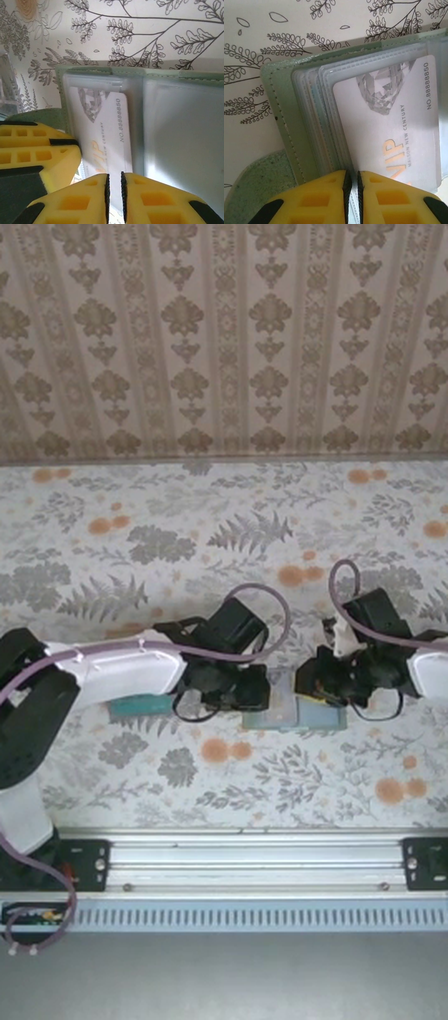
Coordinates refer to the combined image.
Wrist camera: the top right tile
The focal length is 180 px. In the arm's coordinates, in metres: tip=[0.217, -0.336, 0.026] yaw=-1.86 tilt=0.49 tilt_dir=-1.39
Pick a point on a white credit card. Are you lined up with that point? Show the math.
White credit card: at (386, 126)
Where the gripper would land: (353, 178)
Gap right in the picture ≈ 0.017 m
Gap up in the picture ≈ 0.027 m
Picture right, in the arm's axes = (cos(yaw), sin(yaw)) = (cos(-1.86), sin(-1.86)) = (-0.285, -0.958)
Picture up, in the arm's axes = (-sin(yaw), cos(yaw)) = (0.958, -0.285)
Move = gap right × picture right + gap up × picture up = 0.017 × (-0.285, -0.958) + 0.027 × (0.958, -0.285) = (0.021, -0.024) m
Goal = tip + move = (0.217, -0.336) + (0.021, -0.024) = (0.238, -0.360) m
Length of the move = √(0.021² + (-0.024)²) = 0.032 m
Lined up (within 0.02 m)? 0.032 ≥ 0.02, so no
